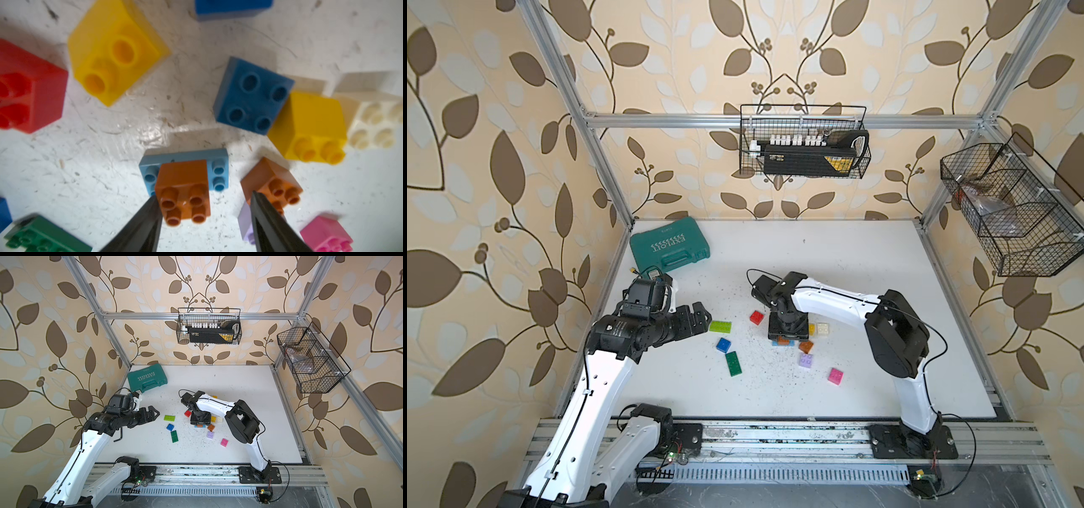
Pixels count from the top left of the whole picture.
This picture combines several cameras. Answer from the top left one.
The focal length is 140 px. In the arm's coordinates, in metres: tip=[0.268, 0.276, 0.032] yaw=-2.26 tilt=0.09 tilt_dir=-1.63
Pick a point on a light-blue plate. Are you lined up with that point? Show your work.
Light-blue plate: pixel (218, 172)
Spot straight below the gripper: (205, 203)
Gap right in the picture: about 0.010 m
Gap up in the picture: about 0.013 m
Picture right, in the arm's axes = (cos(yaw), sin(yaw)) = (cos(-2.26), sin(-2.26)) = (-0.636, -0.772)
Picture up, in the arm's axes = (-sin(yaw), cos(yaw)) = (0.772, -0.636)
Move = gap right * picture right + gap up * picture up = 0.010 * (-0.636, -0.772) + 0.013 * (0.772, -0.636) = (0.004, -0.016) m
Target = tip + move = (0.268, 0.276) + (0.004, -0.016) = (0.272, 0.260) m
Length of the move = sqrt(0.004^2 + (-0.016)^2) = 0.016 m
Lined up (within 0.02 m)? 0.016 < 0.02, so yes
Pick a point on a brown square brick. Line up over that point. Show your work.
Brown square brick: pixel (184, 185)
Spot straight below the gripper: (205, 203)
Gap right in the picture: about -0.013 m
Gap up in the picture: about 0.020 m
Picture right, in the arm's axes = (cos(yaw), sin(yaw)) = (cos(-2.26), sin(-2.26)) = (-0.636, -0.772)
Picture up, in the arm's axes = (-sin(yaw), cos(yaw)) = (0.772, -0.636)
Move = gap right * picture right + gap up * picture up = -0.013 * (-0.636, -0.772) + 0.020 * (0.772, -0.636) = (0.024, -0.003) m
Target = tip + move = (0.268, 0.276) + (0.024, -0.003) = (0.292, 0.273) m
Length of the move = sqrt(0.024^2 + (-0.003)^2) = 0.024 m
Lined up before moving (within 0.02 m)? 0.024 >= 0.02, so no
